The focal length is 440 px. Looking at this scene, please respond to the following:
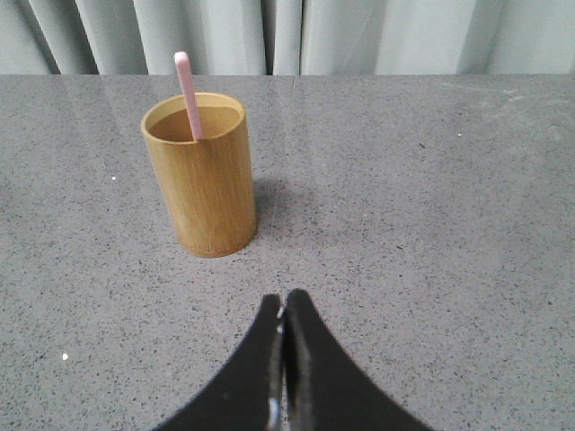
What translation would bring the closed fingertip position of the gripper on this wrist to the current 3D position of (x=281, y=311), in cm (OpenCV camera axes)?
(-0.4, -0.8, -1.6)

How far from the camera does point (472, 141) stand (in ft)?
1.77

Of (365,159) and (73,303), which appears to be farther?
(365,159)

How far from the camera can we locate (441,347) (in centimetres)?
33.7

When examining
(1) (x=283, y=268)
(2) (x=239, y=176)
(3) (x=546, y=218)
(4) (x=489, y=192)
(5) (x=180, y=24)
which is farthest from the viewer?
(5) (x=180, y=24)

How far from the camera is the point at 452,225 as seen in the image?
434 mm

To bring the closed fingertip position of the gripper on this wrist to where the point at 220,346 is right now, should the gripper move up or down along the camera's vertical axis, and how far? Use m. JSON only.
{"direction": "down", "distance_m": 0.078}

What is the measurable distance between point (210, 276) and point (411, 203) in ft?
0.72

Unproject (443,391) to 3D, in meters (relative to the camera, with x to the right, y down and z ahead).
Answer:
(0.111, 0.131, 0.312)

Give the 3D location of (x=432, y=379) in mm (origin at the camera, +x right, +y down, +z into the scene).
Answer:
(106, 125, 320)

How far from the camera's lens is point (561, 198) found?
0.46 m

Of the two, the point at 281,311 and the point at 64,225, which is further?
the point at 64,225

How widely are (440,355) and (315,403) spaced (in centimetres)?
30.0

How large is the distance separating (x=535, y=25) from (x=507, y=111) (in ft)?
0.53

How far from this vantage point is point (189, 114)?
296mm

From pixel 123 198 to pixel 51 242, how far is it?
0.271ft

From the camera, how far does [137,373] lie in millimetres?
332

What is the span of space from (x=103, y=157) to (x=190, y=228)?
221mm

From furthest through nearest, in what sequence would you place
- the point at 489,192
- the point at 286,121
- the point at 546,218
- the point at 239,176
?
the point at 286,121 > the point at 489,192 > the point at 546,218 > the point at 239,176

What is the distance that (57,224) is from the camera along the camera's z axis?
1.499 ft

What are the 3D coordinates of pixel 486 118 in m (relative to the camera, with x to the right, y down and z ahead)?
(0.262, -0.113, 0.578)

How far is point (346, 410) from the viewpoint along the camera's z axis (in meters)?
0.07

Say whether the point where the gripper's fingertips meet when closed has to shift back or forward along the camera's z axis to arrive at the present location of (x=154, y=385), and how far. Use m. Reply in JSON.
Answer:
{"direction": "forward", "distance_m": 0.208}

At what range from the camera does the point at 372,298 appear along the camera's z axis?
0.37 meters

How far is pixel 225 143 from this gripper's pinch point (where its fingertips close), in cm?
23.9

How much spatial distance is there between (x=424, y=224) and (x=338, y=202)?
0.09 m

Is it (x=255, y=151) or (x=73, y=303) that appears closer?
(x=73, y=303)
